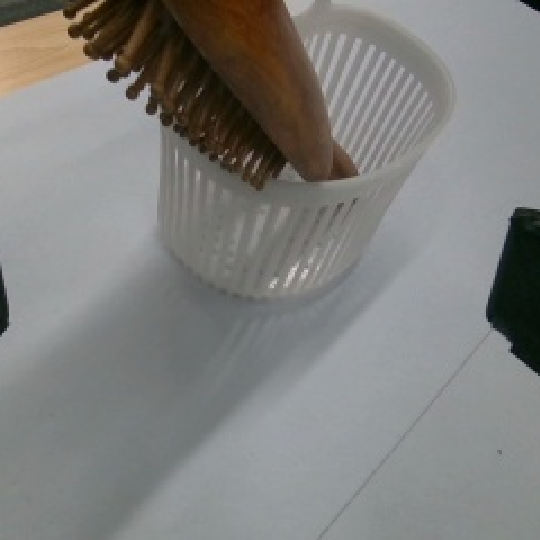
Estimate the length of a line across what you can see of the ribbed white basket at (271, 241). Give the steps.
Real span ≈ 15.5 cm
Opposite edges: (182, 260), (431, 52)
Span in the image = √((431 - 182)² + (260 - 52)²) = 324 px
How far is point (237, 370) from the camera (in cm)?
22.7
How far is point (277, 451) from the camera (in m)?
0.209
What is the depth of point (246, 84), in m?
0.117
